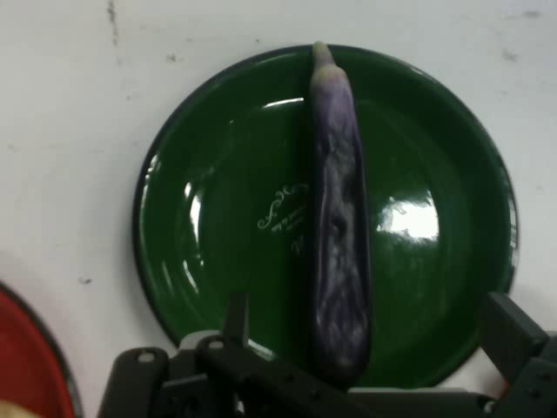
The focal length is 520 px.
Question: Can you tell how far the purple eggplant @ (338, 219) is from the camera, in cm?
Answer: 28.7 centimeters

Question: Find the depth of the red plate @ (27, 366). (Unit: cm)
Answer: 29.6 centimeters

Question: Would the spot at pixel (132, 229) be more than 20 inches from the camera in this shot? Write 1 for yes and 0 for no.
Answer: 0

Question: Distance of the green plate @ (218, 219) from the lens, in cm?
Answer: 33.6 centimeters

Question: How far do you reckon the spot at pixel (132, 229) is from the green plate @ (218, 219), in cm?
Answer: 5.4 centimeters

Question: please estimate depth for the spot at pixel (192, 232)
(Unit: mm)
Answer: 330 millimeters

